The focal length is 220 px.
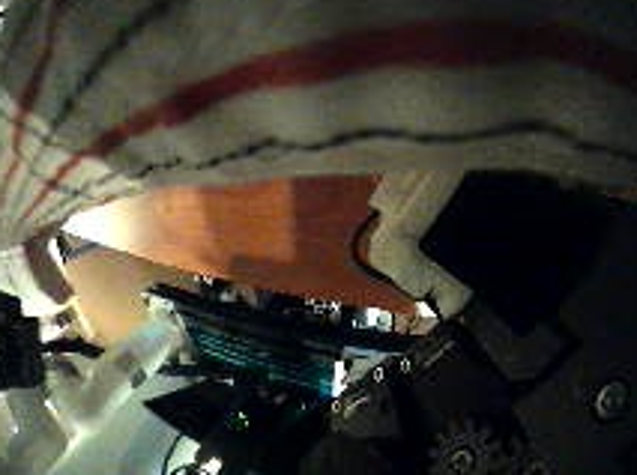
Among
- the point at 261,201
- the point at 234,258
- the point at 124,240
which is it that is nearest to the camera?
the point at 261,201

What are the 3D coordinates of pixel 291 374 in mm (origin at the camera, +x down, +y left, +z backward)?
(246, 47, -364)

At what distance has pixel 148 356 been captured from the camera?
0.338 m

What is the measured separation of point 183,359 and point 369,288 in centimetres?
51.9

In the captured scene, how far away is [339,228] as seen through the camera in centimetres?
18.3

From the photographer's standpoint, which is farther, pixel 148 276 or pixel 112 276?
pixel 112 276

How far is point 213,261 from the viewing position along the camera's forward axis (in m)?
0.244

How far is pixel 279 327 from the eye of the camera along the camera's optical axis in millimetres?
339

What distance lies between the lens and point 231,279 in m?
0.245

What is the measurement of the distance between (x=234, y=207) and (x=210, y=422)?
447 mm

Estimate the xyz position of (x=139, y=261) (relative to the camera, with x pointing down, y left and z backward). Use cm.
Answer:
(21.2, 156.9, -163.1)

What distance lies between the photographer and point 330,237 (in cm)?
18.9

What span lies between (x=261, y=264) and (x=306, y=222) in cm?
6.9

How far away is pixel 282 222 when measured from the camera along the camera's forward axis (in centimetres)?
19.8

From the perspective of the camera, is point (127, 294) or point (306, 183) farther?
point (127, 294)

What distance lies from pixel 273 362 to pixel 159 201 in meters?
0.319

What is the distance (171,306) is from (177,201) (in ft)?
0.929

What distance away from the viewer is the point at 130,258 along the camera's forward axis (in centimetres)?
168.1

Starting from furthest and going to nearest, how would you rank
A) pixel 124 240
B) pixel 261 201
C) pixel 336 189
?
pixel 124 240
pixel 261 201
pixel 336 189

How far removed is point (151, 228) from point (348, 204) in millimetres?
270

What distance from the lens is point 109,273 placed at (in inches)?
77.17

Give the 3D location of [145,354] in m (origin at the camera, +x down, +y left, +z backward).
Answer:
(0.228, 0.336, -0.335)

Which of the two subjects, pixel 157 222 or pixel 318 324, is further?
pixel 318 324
